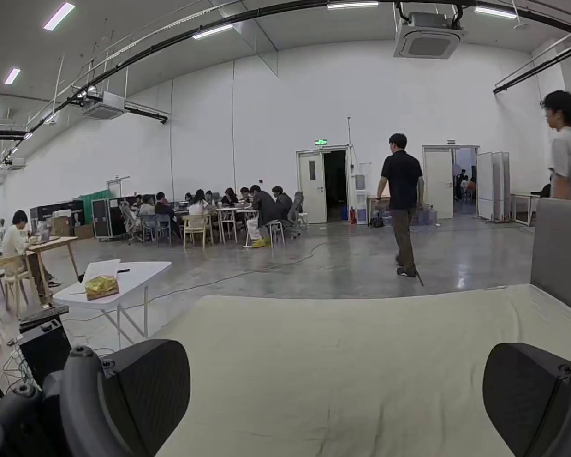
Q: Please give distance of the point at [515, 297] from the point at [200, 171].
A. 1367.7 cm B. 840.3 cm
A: B
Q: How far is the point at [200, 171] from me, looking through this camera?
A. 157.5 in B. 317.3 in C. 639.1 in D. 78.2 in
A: B
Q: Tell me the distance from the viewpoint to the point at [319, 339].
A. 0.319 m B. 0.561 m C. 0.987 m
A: C
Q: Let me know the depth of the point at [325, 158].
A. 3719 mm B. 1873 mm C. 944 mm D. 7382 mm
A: D
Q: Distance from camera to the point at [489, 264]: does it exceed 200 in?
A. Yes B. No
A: B
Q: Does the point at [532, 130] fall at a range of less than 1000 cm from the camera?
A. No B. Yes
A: B
